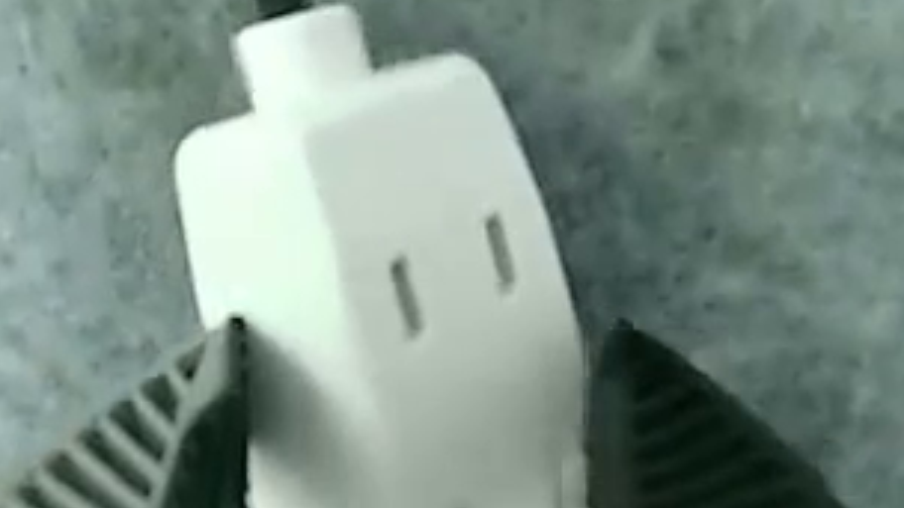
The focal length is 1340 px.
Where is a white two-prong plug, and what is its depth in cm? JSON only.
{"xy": [367, 221], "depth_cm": 11.1}
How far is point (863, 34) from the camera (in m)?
0.136
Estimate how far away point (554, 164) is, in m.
0.137
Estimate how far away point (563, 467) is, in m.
0.121
